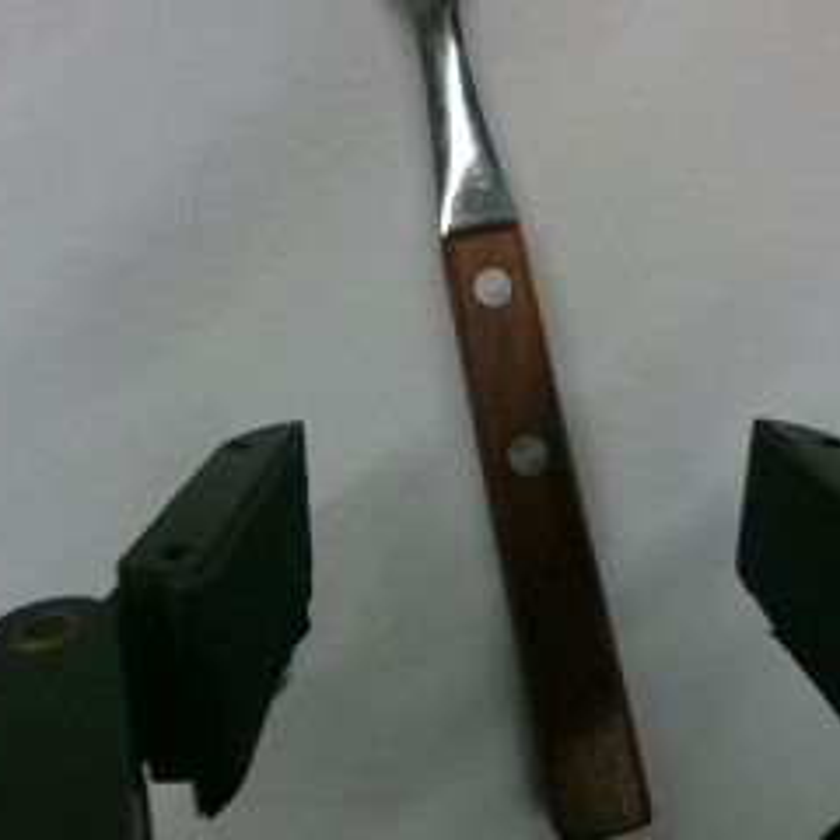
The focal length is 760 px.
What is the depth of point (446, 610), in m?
0.126
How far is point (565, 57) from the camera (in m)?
0.128
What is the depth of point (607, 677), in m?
0.118
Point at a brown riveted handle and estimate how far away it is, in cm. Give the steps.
Location: (547, 568)
Edges: (500, 541), (582, 523)
Apparent size = √((582 - 500)² + (541 - 523)²) = 84 px
Actual size ≈ 1.3 cm
Distance from the camera = focal length · actual size / apparent size = 760 · 1.3 / 84 = 11.8 cm
